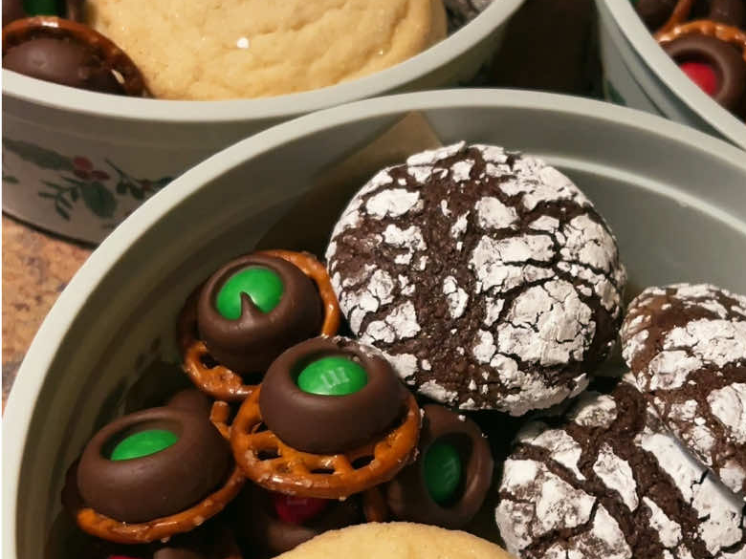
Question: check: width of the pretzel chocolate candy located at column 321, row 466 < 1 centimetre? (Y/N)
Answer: N

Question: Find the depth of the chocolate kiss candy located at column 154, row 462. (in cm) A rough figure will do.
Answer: about 26 centimetres

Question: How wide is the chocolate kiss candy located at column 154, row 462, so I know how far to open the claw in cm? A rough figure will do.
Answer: about 3 centimetres

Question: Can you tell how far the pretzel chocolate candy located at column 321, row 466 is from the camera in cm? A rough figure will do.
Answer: about 26 centimetres

